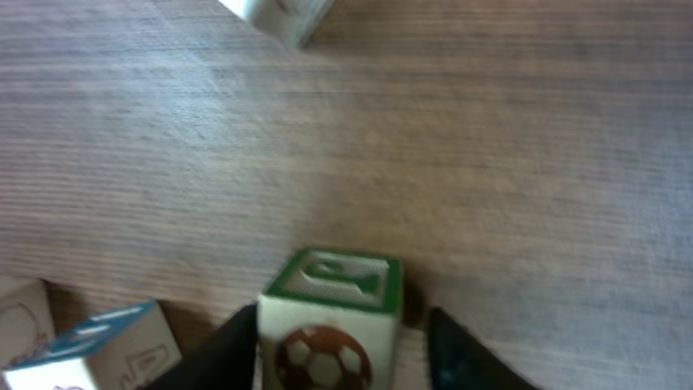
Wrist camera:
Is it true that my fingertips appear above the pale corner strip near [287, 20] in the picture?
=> No.
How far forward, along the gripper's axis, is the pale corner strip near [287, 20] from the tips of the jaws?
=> Something like 0.4in.
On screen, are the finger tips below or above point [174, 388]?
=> The finger tips appear above point [174, 388] in the frame.
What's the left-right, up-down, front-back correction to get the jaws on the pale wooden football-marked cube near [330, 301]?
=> You'd move 0.1in left, 0.7in up and 0.5in back.
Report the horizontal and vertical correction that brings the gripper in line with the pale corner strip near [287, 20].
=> Move 0.5in left and 2.9in up.
